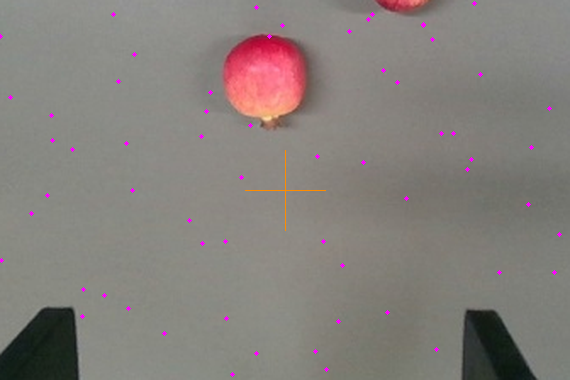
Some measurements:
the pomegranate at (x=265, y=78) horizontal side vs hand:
Left
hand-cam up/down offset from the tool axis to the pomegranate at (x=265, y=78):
Up by 40mm
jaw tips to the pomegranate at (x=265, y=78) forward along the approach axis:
424mm
